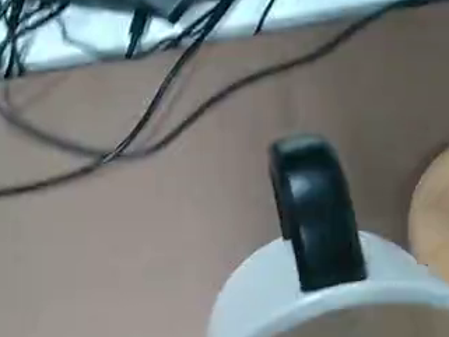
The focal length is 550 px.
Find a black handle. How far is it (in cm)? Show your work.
Pixel: (315, 206)
Endpoints: (299, 137), (331, 284)
Span in the image = sqrt((331 - 299)^2 + (284 - 137)^2) = 150 px
Actual span: about 3.6 cm
Depth = focal length * actual span / span in the image = 550 * 3.6 / 150 = 13.2 cm
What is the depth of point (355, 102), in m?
0.427
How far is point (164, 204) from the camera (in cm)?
43.4
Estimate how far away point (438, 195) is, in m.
0.399
